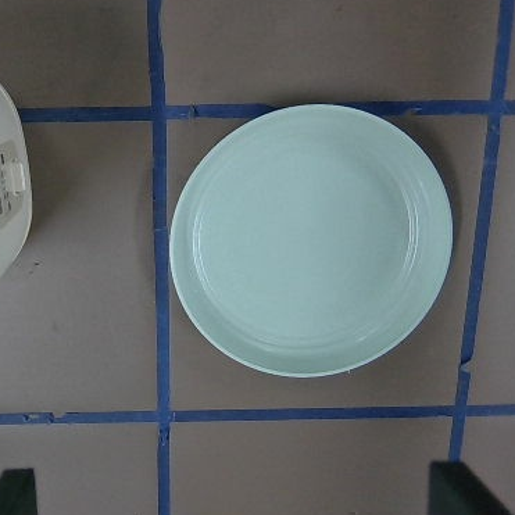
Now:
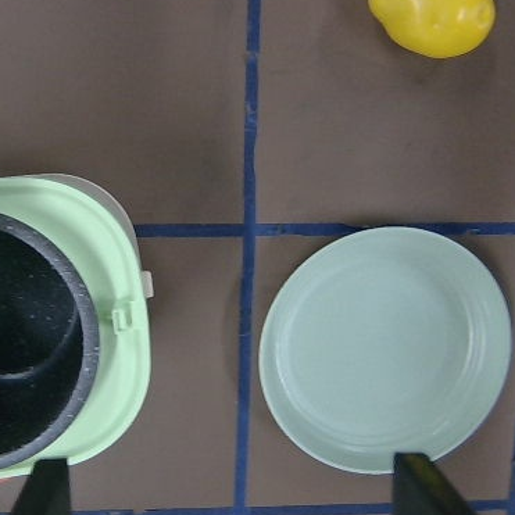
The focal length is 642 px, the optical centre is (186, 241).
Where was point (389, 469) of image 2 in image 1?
[319, 372]
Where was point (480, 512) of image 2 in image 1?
[424, 419]
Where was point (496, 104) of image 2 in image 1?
out of view
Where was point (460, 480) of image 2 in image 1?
[399, 385]
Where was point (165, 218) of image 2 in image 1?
[64, 101]
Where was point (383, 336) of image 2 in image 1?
[311, 230]
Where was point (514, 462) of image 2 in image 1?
[461, 367]
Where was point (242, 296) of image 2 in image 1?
[154, 187]
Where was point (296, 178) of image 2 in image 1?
[209, 52]
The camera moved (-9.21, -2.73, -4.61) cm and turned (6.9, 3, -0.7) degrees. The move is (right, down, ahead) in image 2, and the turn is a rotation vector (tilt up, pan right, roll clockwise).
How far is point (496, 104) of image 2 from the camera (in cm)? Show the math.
Same point in image 1: out of view, so can't triangulate
Estimated depth: about 49.9 cm
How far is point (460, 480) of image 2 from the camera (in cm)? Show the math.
Same point in image 1: (399, 385)
Lens distortion: small
With the camera's turn undone = (399, 385) rotated by (-6.9, -3, 0.7) degrees = (367, 468)
Parallax in x = 367 - 460 = -93 px
Pixels from centre = 367 - 186 = 181 px
Depth = (focal length * move right - pixels from centre * move ahead) / parallax = (642 * (-9.21) - 181 * (-4.61)) / (-93) = (-5912.82 - (-834.41)) / (-93) = -5078.41 / (-93) = 54.6 cm
